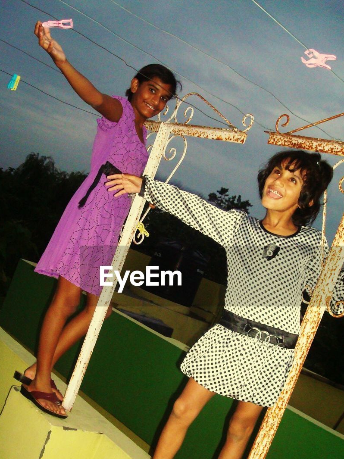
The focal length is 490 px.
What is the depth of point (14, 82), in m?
2.293
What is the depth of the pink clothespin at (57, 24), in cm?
168.7
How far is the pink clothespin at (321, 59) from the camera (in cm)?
158.7
